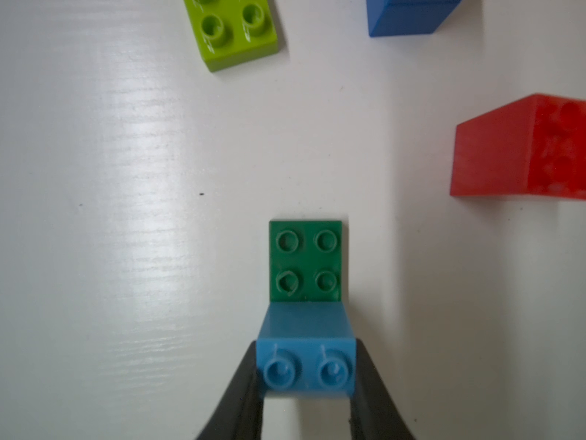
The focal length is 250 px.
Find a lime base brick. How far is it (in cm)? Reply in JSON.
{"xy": [232, 25], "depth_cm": 9.6}
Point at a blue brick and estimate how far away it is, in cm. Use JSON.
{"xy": [306, 342], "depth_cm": 7.3}
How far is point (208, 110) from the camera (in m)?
0.105
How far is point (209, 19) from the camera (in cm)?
9.3
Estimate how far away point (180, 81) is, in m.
0.103
